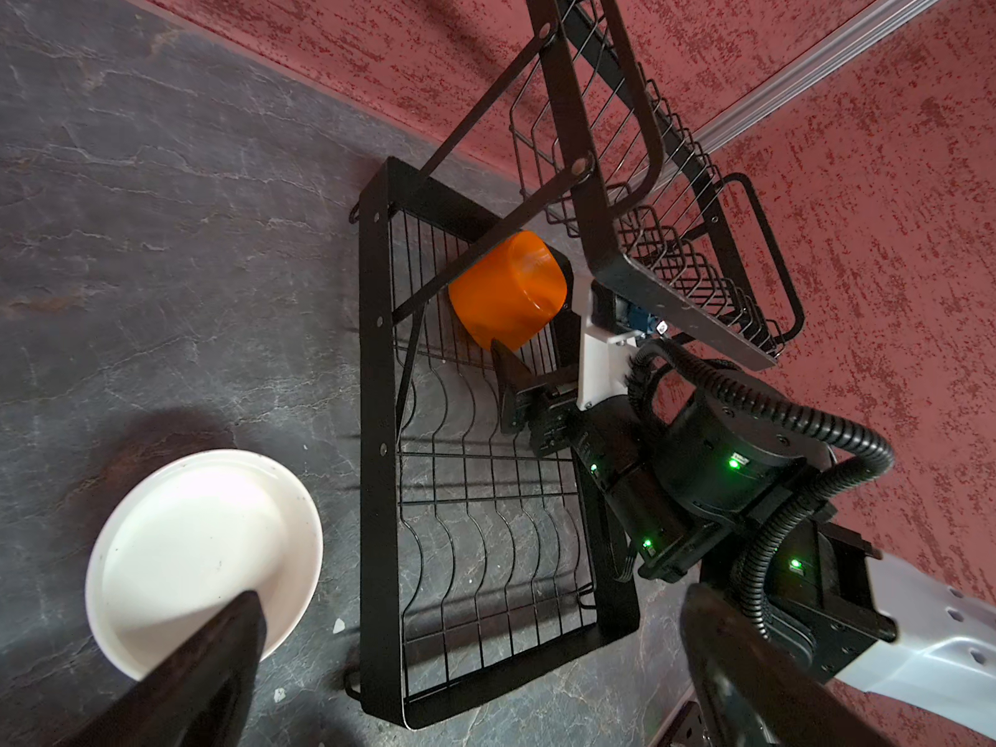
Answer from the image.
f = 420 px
Which way should the white bowl at (204,549) slide to reach the farther side edge of the photo, left or right?
Right.

Is it true that the part of the white bowl at (204,549) is anywhere but the right half of the image?
Yes.

